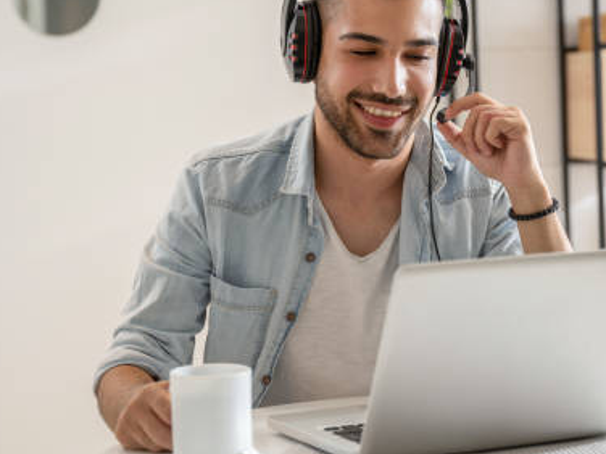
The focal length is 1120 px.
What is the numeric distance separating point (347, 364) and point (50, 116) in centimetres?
140

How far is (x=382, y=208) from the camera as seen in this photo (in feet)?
5.98

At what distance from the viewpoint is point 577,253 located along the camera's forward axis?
104 centimetres

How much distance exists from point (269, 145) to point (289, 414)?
0.59m

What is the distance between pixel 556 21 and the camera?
115 inches

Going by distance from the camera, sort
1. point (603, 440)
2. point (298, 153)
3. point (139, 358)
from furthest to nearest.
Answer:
1. point (298, 153)
2. point (139, 358)
3. point (603, 440)

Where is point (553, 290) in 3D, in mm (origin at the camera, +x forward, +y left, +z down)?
(1032, -234, 60)

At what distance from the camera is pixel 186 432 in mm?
1165

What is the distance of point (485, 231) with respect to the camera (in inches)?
72.0

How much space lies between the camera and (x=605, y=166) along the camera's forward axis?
2707mm

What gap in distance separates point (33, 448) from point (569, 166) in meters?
1.58

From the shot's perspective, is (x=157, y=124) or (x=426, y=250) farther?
(x=157, y=124)

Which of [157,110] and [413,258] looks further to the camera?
[157,110]

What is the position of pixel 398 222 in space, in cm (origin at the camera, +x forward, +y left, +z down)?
(178, -15, -1)

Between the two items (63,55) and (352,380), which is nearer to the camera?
(352,380)

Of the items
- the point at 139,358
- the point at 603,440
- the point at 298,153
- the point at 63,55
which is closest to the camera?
the point at 603,440

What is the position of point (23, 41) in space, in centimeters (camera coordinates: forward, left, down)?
(282, 69, -46)

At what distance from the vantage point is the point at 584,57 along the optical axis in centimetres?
277

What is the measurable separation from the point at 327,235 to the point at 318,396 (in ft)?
0.82

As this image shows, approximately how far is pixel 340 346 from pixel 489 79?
4.57ft

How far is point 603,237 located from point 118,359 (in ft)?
5.49

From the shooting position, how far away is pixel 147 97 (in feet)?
9.40

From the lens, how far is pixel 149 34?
2851 millimetres
